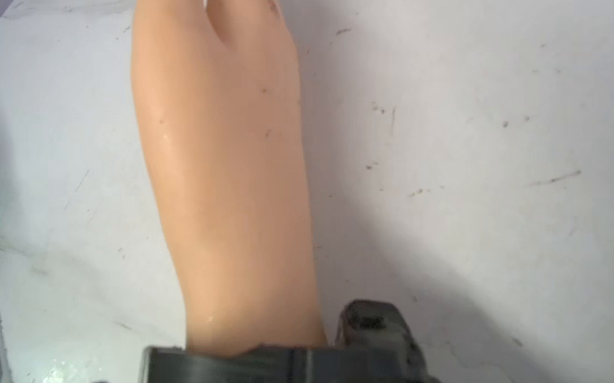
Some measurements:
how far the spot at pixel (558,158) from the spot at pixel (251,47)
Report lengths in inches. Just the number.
4.0
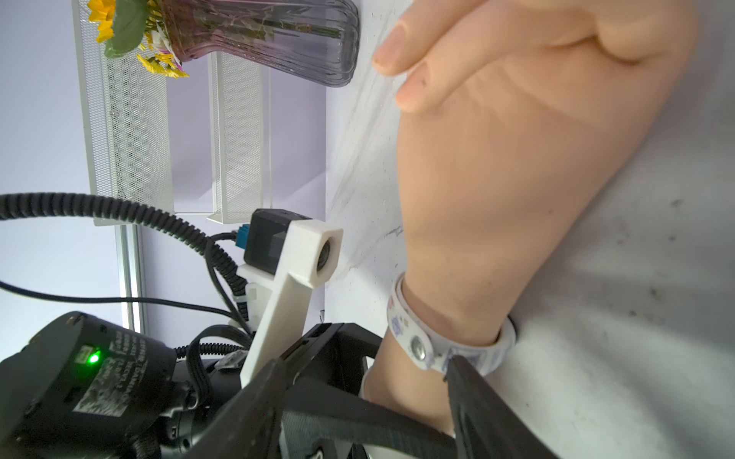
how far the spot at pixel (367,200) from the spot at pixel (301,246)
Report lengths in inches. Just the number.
7.5
